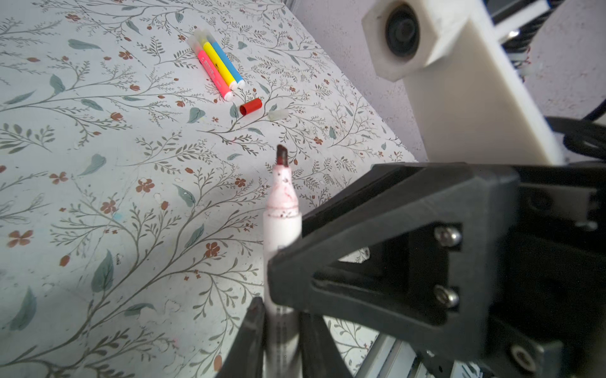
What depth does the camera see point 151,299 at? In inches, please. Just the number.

7.3

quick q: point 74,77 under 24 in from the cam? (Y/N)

Y

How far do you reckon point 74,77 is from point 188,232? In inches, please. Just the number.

8.9

